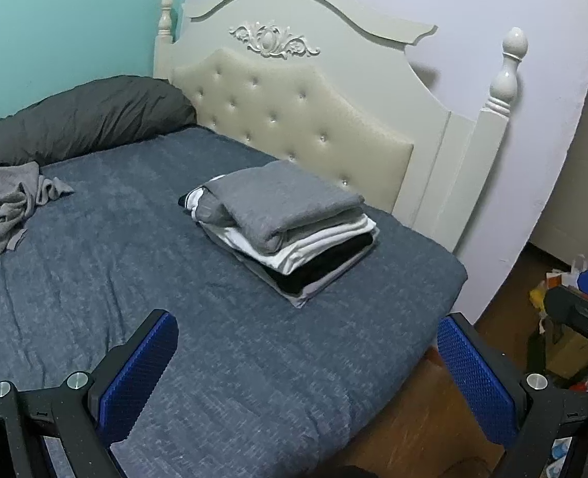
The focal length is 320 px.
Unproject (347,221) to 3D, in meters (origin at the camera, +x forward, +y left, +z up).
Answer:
(0.584, -0.098, 0.032)

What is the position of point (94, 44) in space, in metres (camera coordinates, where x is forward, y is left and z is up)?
(0.960, 0.853, 0.797)

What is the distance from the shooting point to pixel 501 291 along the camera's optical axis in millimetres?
1430

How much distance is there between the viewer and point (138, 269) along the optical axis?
0.585 m

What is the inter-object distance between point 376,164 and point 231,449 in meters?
0.700

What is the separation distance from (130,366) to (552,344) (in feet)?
4.456

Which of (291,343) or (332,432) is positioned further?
(291,343)

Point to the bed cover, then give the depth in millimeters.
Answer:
(213, 382), 418 millimeters

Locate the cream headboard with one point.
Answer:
(306, 114)

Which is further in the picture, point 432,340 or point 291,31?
point 291,31

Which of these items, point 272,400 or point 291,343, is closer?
point 272,400

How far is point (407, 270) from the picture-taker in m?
0.647

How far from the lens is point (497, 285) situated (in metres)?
0.781

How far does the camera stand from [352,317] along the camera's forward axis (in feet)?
1.778

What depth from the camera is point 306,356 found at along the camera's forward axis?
47.0 cm

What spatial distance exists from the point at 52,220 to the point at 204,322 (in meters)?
0.512

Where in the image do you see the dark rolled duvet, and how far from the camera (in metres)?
(48,130), 0.765 metres

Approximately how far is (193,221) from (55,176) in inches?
20.72

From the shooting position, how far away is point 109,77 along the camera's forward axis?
1106mm

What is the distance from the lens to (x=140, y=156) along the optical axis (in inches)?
37.33
